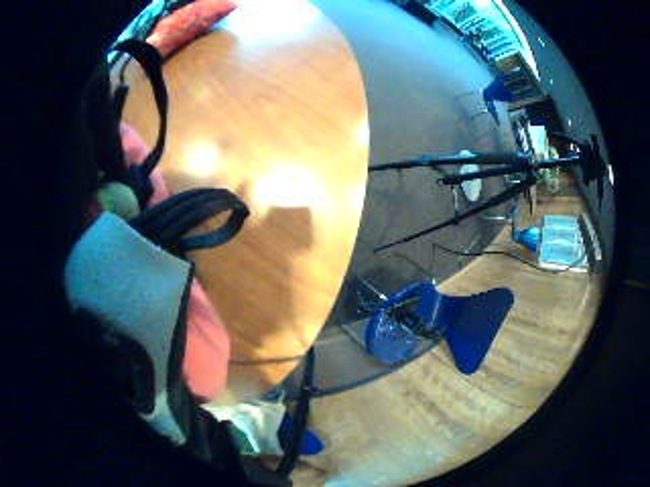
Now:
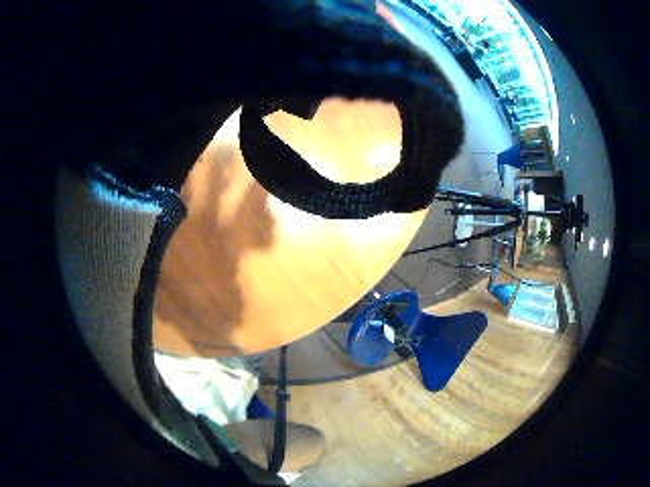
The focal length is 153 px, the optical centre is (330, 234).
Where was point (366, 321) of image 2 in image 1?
[378, 324]
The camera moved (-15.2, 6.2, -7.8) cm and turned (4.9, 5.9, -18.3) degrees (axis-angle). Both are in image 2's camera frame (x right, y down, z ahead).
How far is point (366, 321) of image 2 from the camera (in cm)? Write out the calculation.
Same point in image 1: (378, 324)
Lens distortion: too large to triangulate
Depth ≈ 60.4 cm
